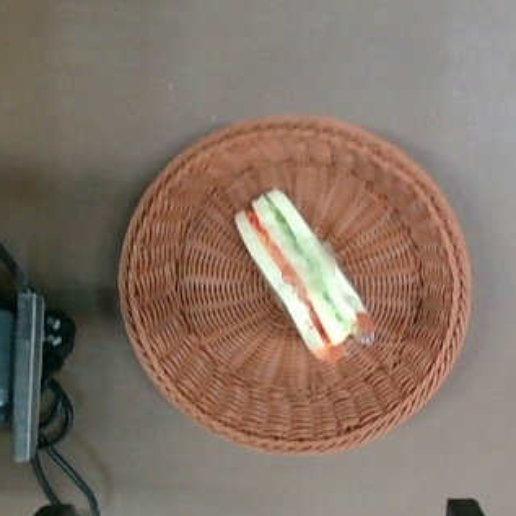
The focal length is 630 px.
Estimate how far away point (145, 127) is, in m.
0.54
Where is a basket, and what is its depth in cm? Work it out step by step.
Pixel: (186, 334)
Endpoints: (118, 285), (471, 285)
Apparent size = 471 − 118 = 353 px
True size ≈ 29.4 cm
Depth = focal length × true size / apparent size = 630 × 29.4 / 353 = 52.5 cm
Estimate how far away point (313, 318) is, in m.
0.46
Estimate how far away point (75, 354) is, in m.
0.60
